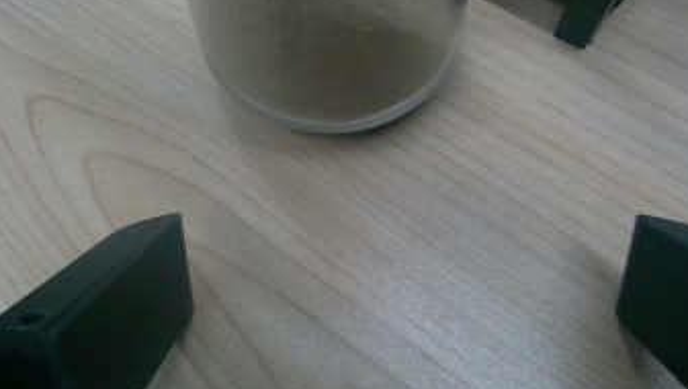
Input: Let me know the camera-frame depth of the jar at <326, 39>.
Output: Approx. 6.5 cm
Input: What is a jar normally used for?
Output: A jar is normally used to store things such as food or powders.
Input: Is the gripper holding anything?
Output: No, the gripper's jaws are open with nothing between them.
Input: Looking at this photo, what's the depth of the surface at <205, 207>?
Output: Approx. 8.5 cm
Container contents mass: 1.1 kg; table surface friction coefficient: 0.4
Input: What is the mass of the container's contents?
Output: The container's contents have a mass of 1.1 kg.
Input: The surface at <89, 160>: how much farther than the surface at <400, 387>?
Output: Approx. 2.1 cm
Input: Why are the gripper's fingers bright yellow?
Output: They're not yellow; they're dark, nearly black.
